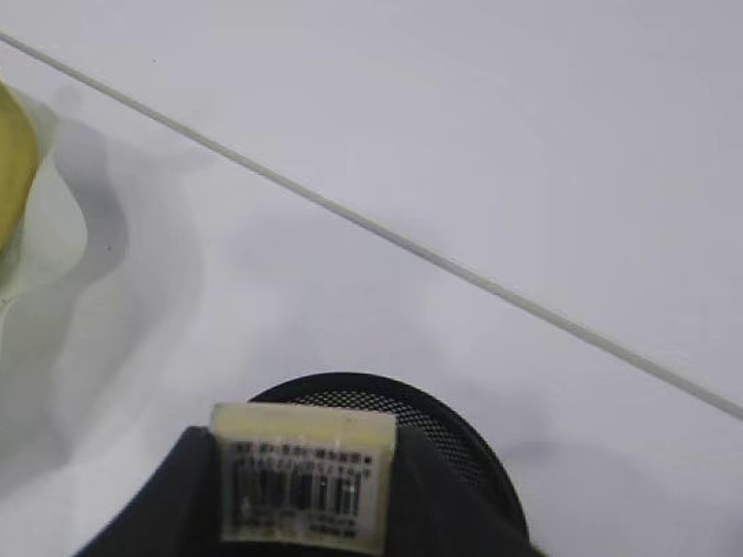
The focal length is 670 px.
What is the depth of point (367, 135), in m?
0.367
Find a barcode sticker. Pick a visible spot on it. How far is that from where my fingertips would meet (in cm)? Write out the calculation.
Where the fingertips would meet: pixel (298, 446), depth: about 12.1 cm
Barcode sticker: pixel (306, 469), depth: about 11.0 cm
Ahead = object depth - fingertip depth = 11.0 - 12.1 = -1.1 cm
Right of the fingertips: about 0.1 cm
Down from the fingertips: about 0.1 cm
Total distance = sqrt(ahead^2 + right^2 + down^2) = sqrt((-1.1)^2 + 0.1^2 + 0.1^2) = 1.1 cm
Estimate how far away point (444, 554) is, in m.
0.078
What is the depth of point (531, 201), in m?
0.337
